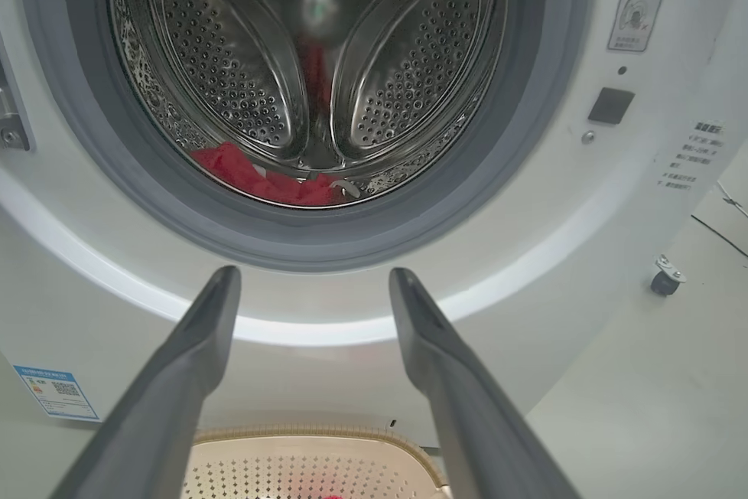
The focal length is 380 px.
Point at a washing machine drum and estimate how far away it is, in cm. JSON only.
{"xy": [293, 105], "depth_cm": 61.3}
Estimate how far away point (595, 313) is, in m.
0.324
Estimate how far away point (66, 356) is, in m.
0.404
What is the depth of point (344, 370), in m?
0.387
